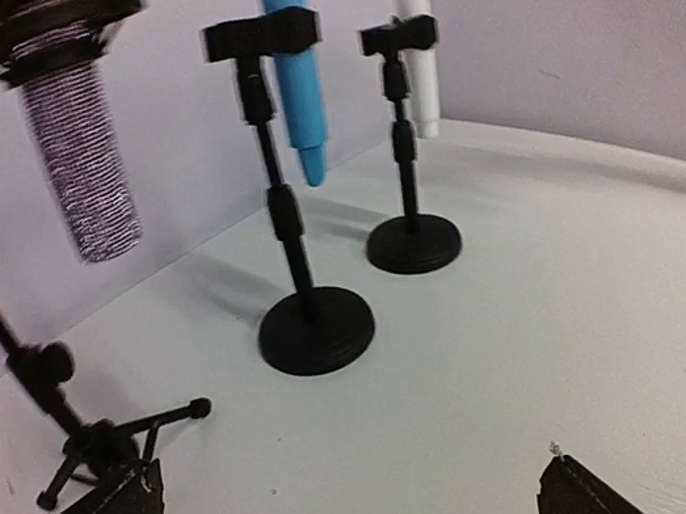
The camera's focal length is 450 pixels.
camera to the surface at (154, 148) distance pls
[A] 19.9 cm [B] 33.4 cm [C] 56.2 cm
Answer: [C] 56.2 cm
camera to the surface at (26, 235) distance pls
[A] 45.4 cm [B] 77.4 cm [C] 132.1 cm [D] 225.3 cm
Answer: [A] 45.4 cm
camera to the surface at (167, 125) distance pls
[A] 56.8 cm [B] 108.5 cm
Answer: [A] 56.8 cm
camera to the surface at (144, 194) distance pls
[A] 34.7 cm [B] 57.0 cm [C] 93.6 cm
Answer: [B] 57.0 cm
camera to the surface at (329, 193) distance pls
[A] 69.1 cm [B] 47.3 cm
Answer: [A] 69.1 cm
